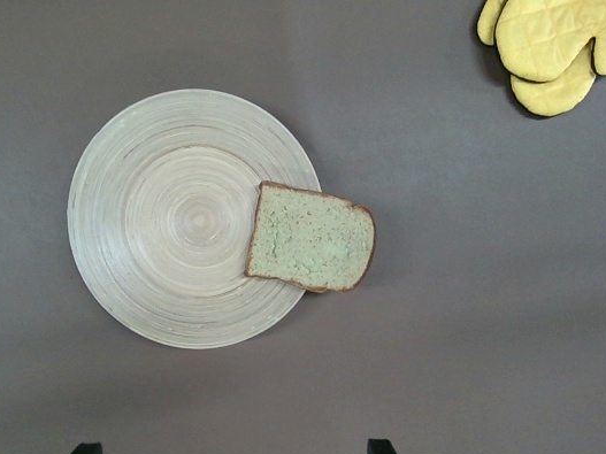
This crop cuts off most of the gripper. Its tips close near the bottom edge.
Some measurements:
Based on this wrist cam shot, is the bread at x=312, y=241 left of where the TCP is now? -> nope
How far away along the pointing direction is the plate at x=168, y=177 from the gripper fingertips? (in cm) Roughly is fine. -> Around 40 cm to go.
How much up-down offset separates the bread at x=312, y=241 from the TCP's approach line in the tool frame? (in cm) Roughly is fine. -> Estimate: 8 cm up.
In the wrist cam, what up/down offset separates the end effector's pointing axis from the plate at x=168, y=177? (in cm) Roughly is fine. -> Jog 15 cm up.
